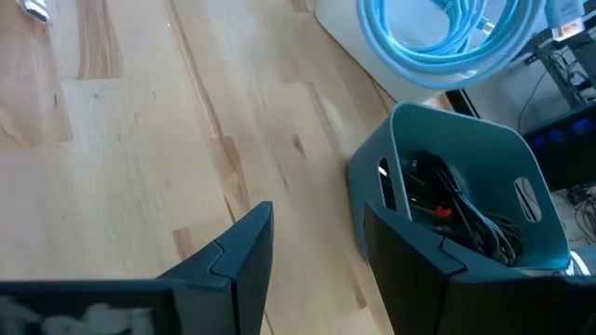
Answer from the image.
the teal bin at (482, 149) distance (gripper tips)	30.6 cm
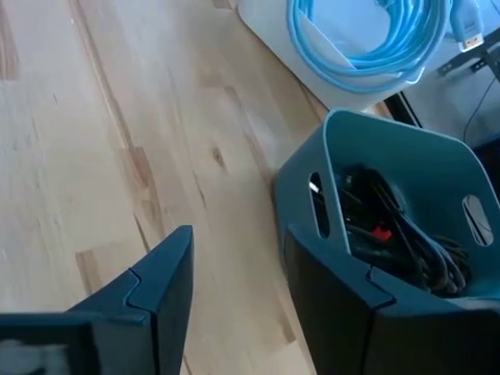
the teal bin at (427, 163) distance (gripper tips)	30.6 cm
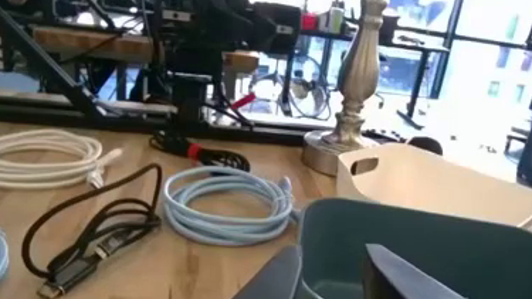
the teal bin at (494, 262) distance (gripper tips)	32.4 cm
